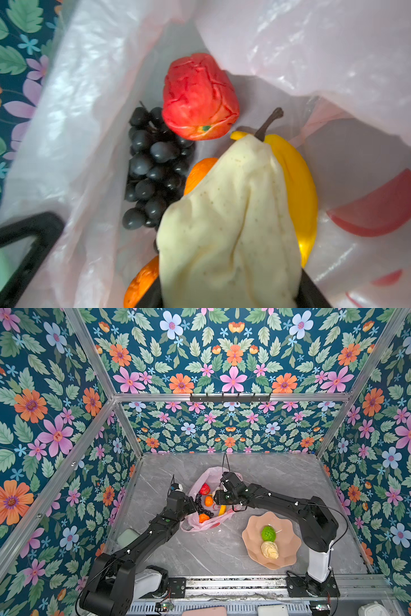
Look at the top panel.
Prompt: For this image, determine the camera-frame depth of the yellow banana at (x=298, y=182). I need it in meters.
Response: Estimated at 0.150 m.

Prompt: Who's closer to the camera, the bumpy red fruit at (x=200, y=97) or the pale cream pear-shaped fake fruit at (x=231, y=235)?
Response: That's the pale cream pear-shaped fake fruit.

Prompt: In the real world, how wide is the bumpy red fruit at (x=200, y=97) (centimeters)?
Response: About 6.3 cm across.

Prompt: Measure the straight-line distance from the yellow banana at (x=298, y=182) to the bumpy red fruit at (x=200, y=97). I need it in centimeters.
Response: Looks like 10.0 cm.

